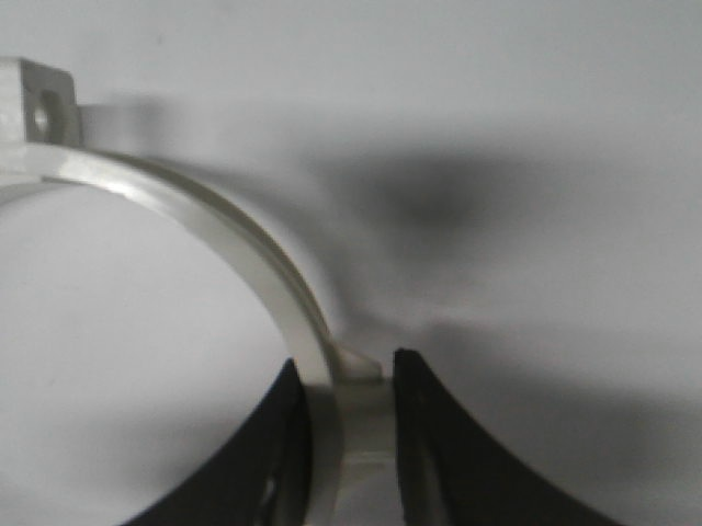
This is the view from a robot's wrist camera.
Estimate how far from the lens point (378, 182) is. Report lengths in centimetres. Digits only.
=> 13.9
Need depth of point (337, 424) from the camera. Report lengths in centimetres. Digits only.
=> 10.1
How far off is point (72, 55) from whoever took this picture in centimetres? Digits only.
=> 13.6
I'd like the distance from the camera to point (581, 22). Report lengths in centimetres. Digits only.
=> 14.4
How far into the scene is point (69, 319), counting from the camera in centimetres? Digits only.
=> 13.3
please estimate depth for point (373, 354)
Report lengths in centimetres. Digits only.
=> 13.8
